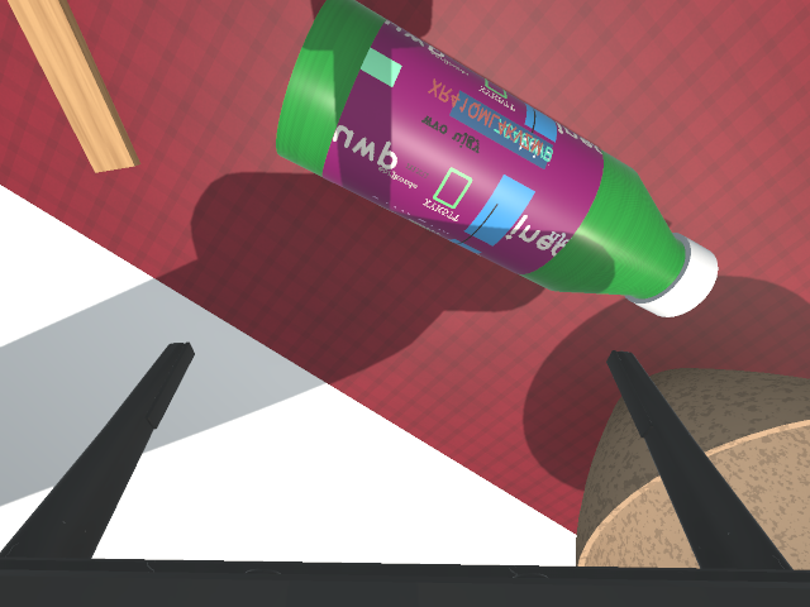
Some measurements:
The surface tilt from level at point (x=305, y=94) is 2 deg.
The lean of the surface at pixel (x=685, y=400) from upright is 30 deg.
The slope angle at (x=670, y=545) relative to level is 58 deg.
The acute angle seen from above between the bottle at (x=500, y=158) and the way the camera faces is 64 deg.
